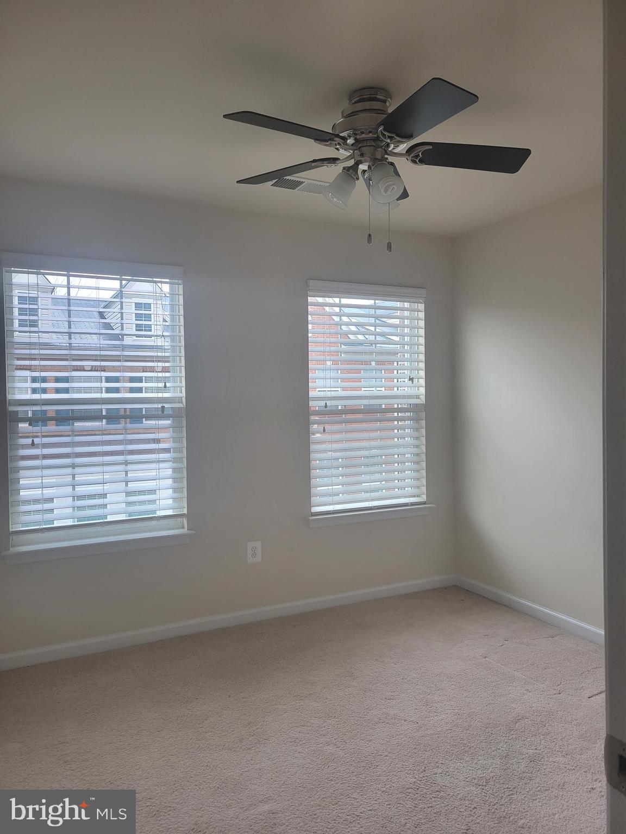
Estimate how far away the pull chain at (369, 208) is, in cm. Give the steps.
Edge pixels: (369, 185), (369, 245)
Real size ≈ 21.0 cm
Size in pixels = 245 - 185 = 60 px
Focal length ≈ 630 px
Depth = focal length × real size / size in pixels = 630 × 21.0 / 60 = 220.5 cm
